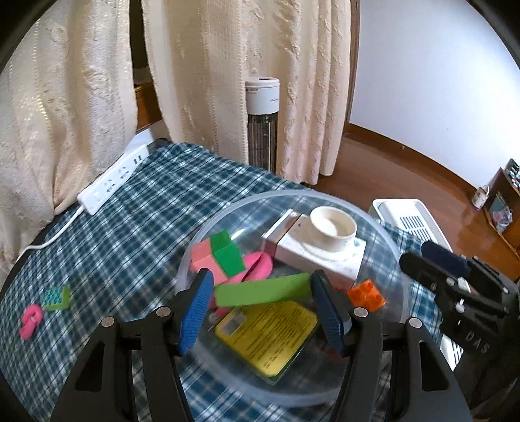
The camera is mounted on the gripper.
**If the gripper were directly over the white power strip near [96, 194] but should be over the larger green dotted block near [226, 254], which way should it shift to correct the error, right or left? Answer in JSON.**
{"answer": "right"}

**Which way should the gripper drift, right or left, to bump into the white power strip? Answer in JSON.**
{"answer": "left"}

**If the white power strip were perfectly sharp in this shot, would any blur on the larger green dotted block near [226, 254] come from it being in front of the focus or behind the focus? Answer in JSON.**
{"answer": "in front of the focus"}

